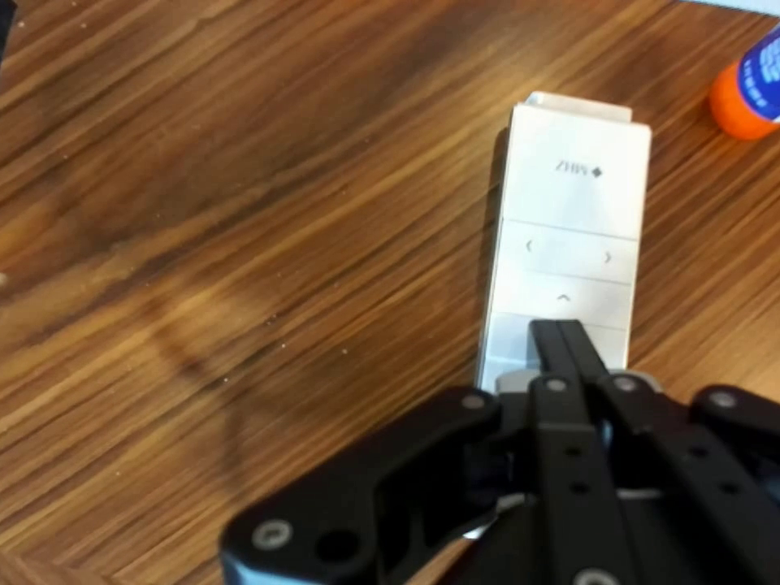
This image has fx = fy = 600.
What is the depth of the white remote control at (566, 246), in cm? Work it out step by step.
True size ~ 4.6 cm
Edges: (489, 239), (638, 254)
Apparent size = sqrt((638 - 489)**2 + (254 - 239)**2) = 150 px
Distance = focal length * true size / apparent size = 600 * 4.6 / 150 = 18.4 cm
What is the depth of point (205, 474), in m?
0.175
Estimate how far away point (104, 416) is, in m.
0.173
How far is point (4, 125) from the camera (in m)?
0.177
